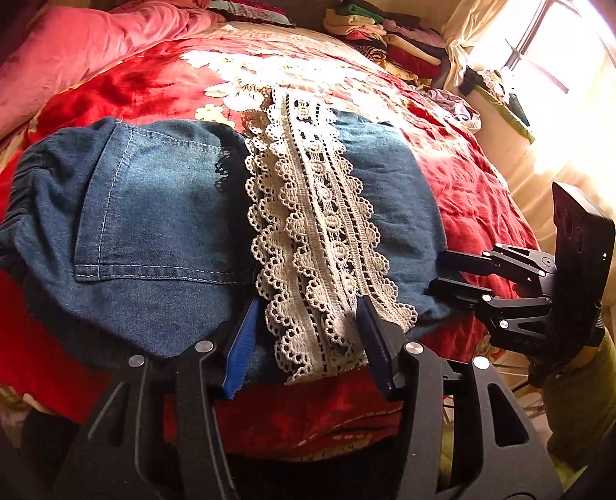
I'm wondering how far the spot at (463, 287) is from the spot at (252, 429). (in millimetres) I'd say 171mm.
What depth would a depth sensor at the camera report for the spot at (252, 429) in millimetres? 100mm from the camera.
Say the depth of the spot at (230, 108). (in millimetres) About 201mm.
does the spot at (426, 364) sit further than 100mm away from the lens No
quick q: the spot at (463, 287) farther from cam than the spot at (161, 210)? Yes
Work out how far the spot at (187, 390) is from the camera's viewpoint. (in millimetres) It's roughly 54mm from the lens.
